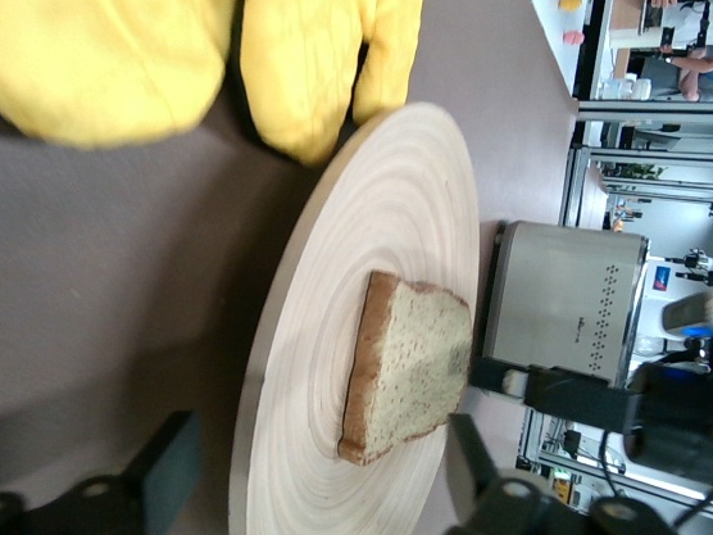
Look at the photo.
From where this photo was taken, how far away is point x=163, y=199? -> about 6.8 inches
what is distance between point x=357, y=412 and the plate at x=362, y=268 -> about 3.3 inches
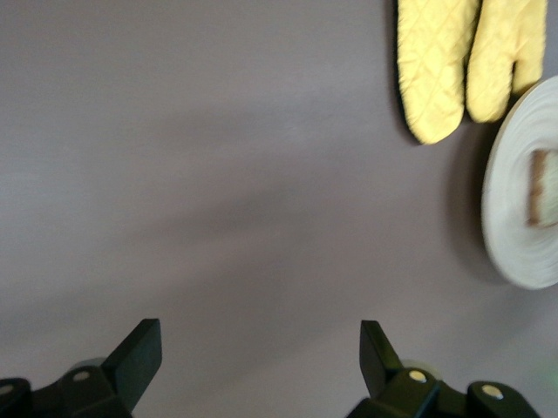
From where this photo was taken, how far away is point x=49, y=85? -> about 10.1 inches
what is distance between point x=309, y=46 and the plate at x=510, y=209 -> about 15.4 inches
